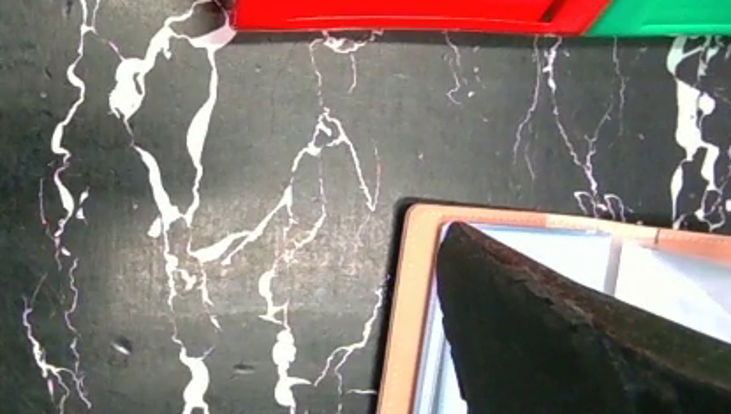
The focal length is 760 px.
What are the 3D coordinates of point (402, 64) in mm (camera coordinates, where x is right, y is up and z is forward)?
(13, 52, 279)

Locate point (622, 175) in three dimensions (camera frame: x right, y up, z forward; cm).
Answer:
(9.8, 1.3, 31.9)

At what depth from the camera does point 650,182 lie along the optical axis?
325mm

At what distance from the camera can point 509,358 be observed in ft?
0.39

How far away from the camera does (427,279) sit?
0.957ft

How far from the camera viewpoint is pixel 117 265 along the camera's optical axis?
0.840 ft

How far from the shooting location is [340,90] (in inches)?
10.75

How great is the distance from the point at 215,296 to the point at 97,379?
51 mm

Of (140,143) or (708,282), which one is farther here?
(708,282)

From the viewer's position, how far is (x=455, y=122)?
291 mm

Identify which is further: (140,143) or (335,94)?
(335,94)

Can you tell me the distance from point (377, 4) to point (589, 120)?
0.374 ft

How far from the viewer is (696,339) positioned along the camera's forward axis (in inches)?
3.94

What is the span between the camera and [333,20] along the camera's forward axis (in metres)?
0.24

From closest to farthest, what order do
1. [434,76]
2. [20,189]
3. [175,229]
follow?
[20,189], [175,229], [434,76]

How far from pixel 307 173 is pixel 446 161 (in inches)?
2.10

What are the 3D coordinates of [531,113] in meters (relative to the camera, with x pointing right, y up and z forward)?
(0.061, 0.036, 0.301)

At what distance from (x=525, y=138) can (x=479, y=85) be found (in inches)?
1.09

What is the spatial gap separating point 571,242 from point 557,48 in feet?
0.24

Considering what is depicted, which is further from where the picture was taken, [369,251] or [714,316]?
[714,316]

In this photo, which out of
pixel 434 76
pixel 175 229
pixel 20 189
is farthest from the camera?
pixel 434 76

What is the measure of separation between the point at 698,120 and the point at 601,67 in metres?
0.05

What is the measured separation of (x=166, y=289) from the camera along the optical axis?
0.26m
